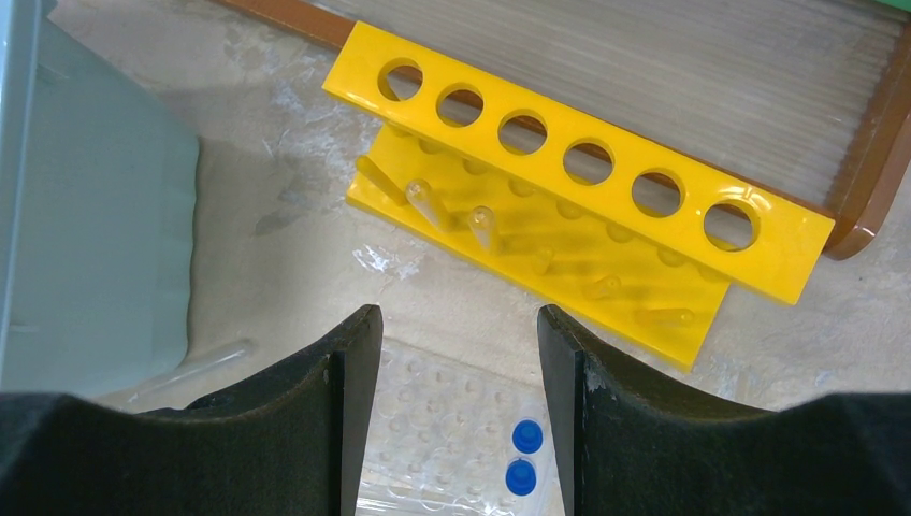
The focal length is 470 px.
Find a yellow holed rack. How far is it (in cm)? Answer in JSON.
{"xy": [624, 263], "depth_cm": 26.6}
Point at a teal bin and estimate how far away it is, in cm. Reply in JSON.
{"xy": [99, 153], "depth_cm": 22.7}
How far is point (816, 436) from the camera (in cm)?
3.7
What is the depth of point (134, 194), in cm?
25.4
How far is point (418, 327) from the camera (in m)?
0.29
